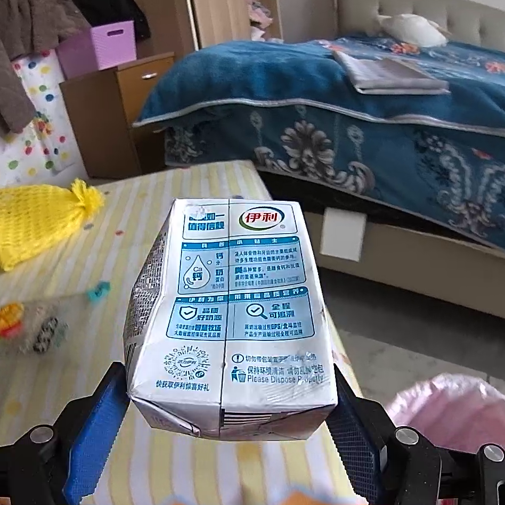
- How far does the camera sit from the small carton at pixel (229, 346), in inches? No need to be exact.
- The small carton at pixel (229, 346) sits about 4in away.
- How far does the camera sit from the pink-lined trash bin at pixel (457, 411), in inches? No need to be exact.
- The pink-lined trash bin at pixel (457, 411) sits about 13in away.
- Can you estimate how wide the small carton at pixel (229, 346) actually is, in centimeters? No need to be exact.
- Best guess: 7cm.
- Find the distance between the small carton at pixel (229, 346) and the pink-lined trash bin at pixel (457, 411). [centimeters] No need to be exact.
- About 41cm.
